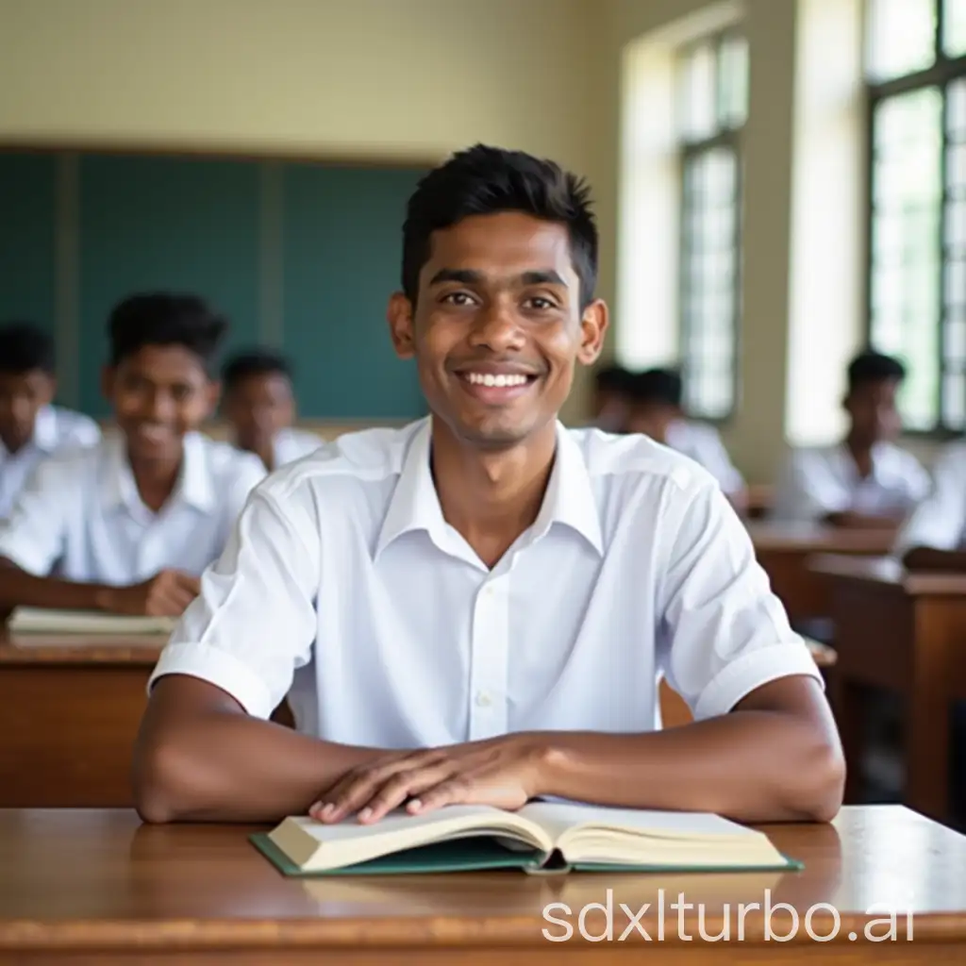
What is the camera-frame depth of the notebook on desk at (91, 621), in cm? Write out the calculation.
Edges: (7, 619), (173, 629)
Physical span parallel to the image plane ≈ 26.7 cm
Span in pixels = √((173 - 7)² + (629 - 619)²) = 166 px
Focal length ≈ 1730 px
Depth = focal length · physical span / span in pixels = 1730 · 26.7 / 166 = 278.3 cm
